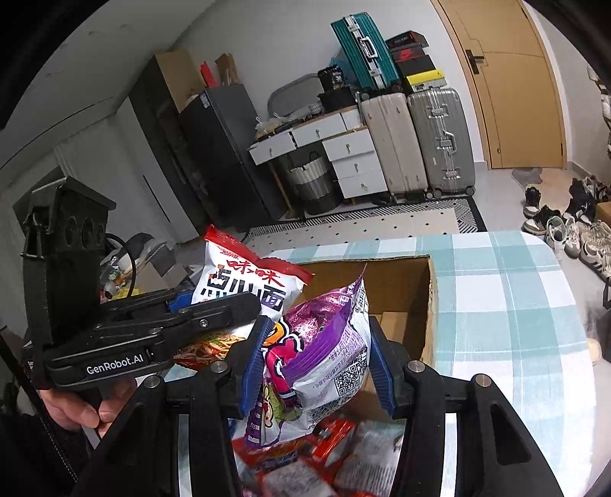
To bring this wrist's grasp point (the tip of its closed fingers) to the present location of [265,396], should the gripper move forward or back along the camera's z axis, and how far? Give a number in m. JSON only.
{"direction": "back", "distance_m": 0.041}

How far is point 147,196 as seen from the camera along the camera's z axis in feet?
7.874

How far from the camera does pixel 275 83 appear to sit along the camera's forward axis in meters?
1.513

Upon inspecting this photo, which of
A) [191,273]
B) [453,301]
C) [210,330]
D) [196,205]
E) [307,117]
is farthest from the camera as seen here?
[196,205]

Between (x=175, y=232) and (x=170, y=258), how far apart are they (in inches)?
59.40

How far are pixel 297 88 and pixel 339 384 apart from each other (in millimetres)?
1954

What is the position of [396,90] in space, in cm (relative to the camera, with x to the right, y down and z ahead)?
(47.1, -101.7, 103.0)

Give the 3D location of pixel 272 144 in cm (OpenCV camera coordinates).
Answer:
(-30.6, -85.3, 149.4)

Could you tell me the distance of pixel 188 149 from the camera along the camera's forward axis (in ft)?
5.915

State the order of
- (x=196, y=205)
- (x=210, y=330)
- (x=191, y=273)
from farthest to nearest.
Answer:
(x=196, y=205) → (x=191, y=273) → (x=210, y=330)

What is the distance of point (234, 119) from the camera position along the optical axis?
5.040ft

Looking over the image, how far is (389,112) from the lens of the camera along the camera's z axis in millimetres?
1085

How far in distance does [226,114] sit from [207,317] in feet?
6.328

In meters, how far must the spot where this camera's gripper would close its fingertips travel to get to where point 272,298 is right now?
0.033

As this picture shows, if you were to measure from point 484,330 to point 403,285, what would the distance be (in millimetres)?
116

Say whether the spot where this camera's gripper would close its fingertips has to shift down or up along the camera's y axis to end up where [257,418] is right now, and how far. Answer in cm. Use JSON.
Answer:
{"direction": "down", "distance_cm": 2.9}

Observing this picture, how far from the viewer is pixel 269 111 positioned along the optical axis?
165.7 cm

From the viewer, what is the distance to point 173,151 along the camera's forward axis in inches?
74.92

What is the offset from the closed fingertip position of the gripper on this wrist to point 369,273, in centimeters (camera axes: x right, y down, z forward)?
(5.9, -2.7, 12.6)

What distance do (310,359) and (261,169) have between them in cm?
194.8

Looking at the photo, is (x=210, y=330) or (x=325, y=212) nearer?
(x=210, y=330)

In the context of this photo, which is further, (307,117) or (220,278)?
(307,117)

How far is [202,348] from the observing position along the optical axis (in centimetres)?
11.8

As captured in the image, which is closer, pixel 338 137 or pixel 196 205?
pixel 338 137

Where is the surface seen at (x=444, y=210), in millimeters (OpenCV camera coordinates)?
(756, -317, 1205)

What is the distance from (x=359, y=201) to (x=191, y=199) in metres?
1.794

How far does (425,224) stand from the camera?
1.182 metres
